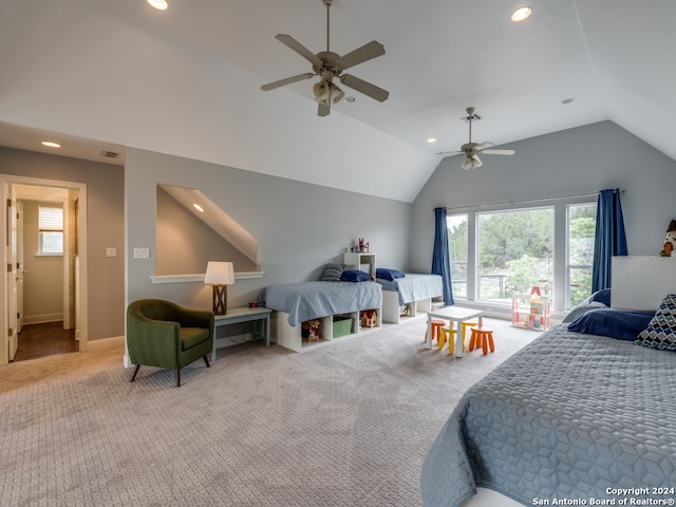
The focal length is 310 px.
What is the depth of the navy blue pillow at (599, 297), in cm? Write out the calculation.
Opposite edges: (590, 298), (610, 298)
Actual size ≈ 24.0 cm
Size in pixels = 610 - 590 = 20 px
Distance = focal length × actual size / size in pixels = 310 × 24.0 / 20 = 372.0 cm
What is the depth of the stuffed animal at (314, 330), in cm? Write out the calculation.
Opposite edges: (314, 319), (313, 341)
Actual size ≈ 30.8 cm
Size in pixels = √((314 - 313)² + (341 - 319)²) = 22 px
Distance = focal length × actual size / size in pixels = 310 × 30.8 / 22 = 434.0 cm
